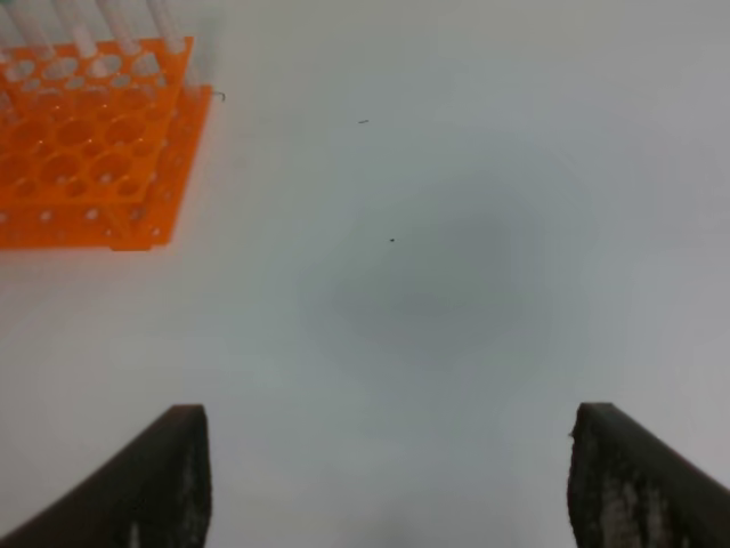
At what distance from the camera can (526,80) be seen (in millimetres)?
540

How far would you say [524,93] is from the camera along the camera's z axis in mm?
531

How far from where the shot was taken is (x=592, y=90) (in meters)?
0.52

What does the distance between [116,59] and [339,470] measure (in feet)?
1.16

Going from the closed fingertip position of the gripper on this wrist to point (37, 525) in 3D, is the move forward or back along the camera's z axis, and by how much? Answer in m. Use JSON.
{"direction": "back", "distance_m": 0.038}

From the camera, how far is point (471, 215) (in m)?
0.47

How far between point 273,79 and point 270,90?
0.01 meters

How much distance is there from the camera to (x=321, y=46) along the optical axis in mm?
596

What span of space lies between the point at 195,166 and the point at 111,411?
20.3cm

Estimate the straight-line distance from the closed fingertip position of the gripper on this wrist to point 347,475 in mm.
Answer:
265

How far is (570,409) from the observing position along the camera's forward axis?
38.0 cm

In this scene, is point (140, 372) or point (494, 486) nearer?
point (494, 486)

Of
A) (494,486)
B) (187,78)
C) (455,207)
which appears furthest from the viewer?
(187,78)

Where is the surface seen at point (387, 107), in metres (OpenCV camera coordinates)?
(0.019, -0.134, 0.542)

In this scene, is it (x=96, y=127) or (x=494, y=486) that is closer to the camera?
(x=494, y=486)

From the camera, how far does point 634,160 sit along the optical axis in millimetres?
479

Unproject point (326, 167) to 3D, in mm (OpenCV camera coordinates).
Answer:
(-27, -83, 512)

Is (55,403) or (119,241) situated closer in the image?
(55,403)

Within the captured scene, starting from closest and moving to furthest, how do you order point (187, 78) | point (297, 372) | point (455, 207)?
1. point (297, 372)
2. point (455, 207)
3. point (187, 78)

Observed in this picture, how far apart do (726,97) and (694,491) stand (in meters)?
0.49

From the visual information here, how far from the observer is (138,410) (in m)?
0.41

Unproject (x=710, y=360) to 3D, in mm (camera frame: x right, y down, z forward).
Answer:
(194, 46, 387)

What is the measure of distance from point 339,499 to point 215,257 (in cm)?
19.2

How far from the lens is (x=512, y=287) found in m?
0.43

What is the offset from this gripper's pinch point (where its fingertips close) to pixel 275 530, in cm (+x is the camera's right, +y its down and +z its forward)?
(-5.0, 10.1, 24.2)

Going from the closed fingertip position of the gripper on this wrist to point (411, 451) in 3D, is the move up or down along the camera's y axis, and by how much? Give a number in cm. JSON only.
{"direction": "down", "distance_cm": 6.4}

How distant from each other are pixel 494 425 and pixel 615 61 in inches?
12.64
